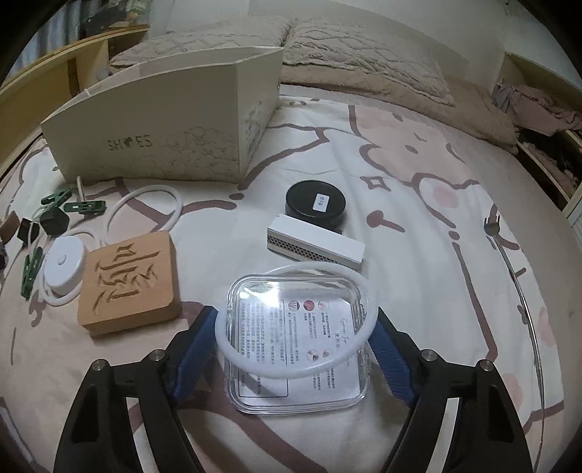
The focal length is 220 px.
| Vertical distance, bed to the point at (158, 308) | 17 millimeters |
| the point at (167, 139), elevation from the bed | 46 millimeters |
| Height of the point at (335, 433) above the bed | 0 millimeters |
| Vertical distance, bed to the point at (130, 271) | 15 millimeters |
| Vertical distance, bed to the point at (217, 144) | 39 millimeters |
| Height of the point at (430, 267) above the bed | 0 millimeters |
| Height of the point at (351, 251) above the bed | 17 millimeters |
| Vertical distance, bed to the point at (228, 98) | 80 millimeters |
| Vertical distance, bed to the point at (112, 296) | 17 millimeters |
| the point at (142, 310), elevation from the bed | 17 millimeters |
